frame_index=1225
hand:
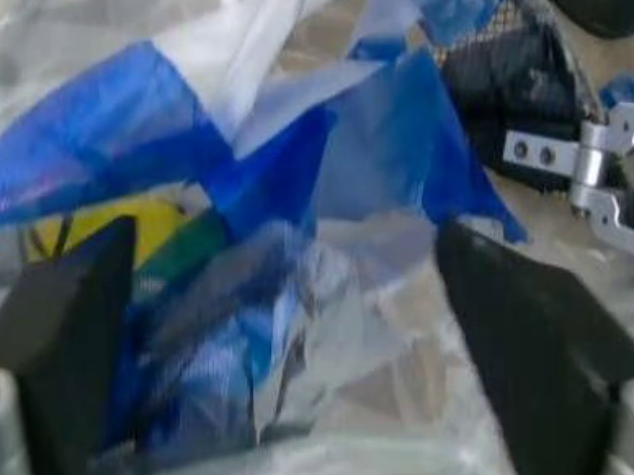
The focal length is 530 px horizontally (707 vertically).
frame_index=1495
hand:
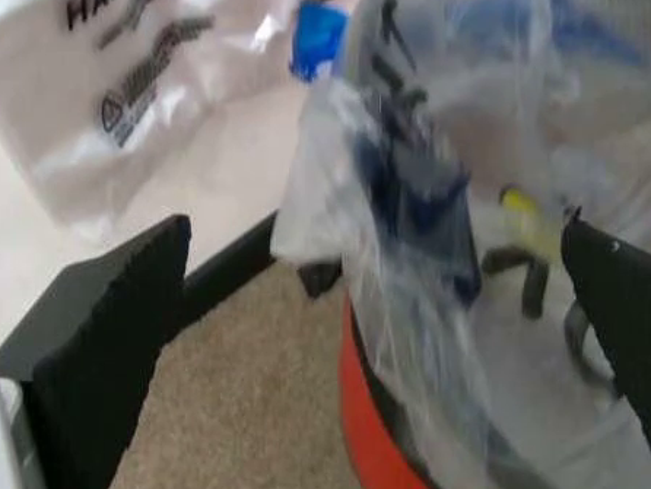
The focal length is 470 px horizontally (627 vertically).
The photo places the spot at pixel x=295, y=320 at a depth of 0.527 m.
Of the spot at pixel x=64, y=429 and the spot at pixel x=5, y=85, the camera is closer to the spot at pixel x=64, y=429.
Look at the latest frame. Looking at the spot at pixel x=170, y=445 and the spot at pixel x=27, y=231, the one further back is the spot at pixel x=170, y=445.
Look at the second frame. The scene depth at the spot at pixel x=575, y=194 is 0.256 m.
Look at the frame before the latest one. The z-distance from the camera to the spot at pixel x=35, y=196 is 0.108 m.
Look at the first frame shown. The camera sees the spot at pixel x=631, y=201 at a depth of 0.200 m.
